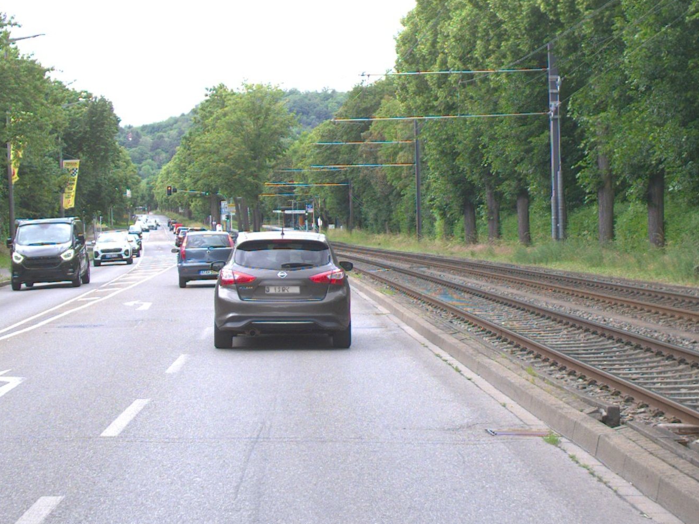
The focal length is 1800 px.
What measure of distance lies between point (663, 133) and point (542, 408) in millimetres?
42038

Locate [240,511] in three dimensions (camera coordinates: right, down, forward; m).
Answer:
(-0.58, 1.33, 9.66)

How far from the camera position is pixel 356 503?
1000cm

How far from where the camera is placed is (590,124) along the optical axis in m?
74.8

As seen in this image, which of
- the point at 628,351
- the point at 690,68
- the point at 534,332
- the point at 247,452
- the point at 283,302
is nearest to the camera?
the point at 247,452

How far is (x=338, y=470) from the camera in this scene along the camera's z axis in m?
11.3

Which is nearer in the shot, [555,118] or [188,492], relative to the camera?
[188,492]

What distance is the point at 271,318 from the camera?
22110 millimetres

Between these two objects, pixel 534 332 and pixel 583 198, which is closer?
pixel 534 332

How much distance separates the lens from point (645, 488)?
10.8m

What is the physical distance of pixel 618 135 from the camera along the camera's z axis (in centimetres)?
6499

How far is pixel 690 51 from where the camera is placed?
5025cm

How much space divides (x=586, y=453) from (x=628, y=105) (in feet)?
156

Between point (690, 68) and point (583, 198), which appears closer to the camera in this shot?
point (690, 68)

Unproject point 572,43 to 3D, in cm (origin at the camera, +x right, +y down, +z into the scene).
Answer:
(811, -791, 6589)

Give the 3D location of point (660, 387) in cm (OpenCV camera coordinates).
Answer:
(327, 131, 1903)

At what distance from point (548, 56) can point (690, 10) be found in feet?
74.6

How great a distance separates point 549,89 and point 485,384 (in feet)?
184

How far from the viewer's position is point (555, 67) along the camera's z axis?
7087 centimetres

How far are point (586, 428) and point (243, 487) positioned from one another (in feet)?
11.5

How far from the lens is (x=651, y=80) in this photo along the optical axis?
51073 millimetres

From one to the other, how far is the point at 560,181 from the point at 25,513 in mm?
65966

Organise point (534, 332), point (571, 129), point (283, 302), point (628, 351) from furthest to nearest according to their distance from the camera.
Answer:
point (571, 129) → point (534, 332) → point (628, 351) → point (283, 302)
